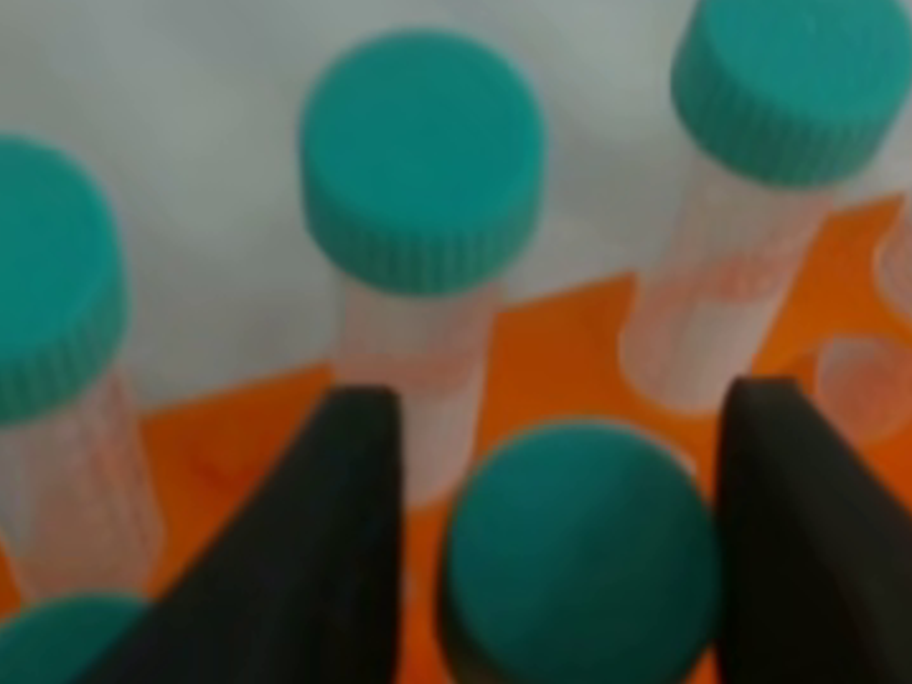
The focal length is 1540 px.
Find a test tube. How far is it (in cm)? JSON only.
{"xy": [580, 563], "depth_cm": 10.5}
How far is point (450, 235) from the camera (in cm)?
11.8
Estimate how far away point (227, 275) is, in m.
0.25
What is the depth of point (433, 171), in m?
0.12
